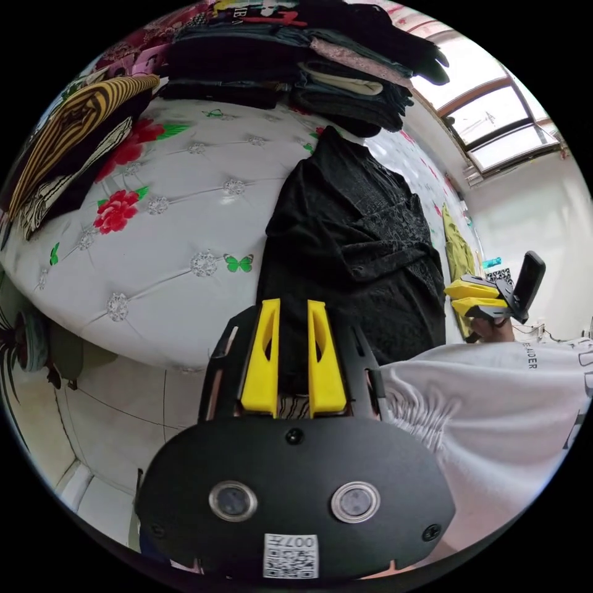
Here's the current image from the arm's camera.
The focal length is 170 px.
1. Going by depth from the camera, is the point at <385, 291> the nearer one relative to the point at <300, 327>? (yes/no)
no
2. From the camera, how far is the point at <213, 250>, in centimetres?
17.3
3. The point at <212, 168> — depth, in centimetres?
18.6
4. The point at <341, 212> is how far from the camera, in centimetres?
26.4
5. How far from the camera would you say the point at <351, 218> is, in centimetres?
27.2
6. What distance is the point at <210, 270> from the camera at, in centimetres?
16.8
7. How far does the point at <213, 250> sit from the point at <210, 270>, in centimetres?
2.4
